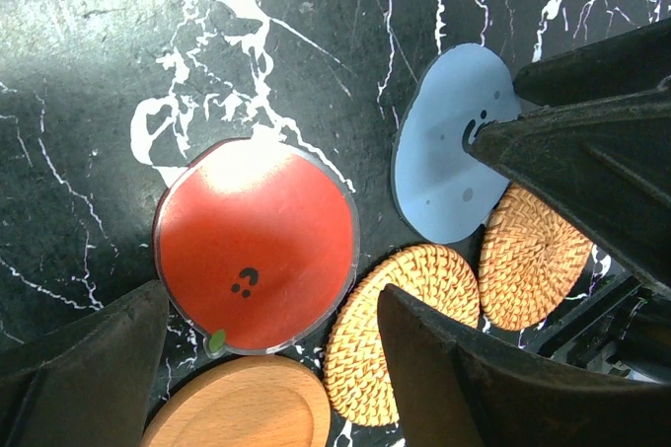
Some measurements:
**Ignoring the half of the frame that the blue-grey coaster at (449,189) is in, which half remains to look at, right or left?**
Left.

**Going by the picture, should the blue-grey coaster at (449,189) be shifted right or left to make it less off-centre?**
Left.

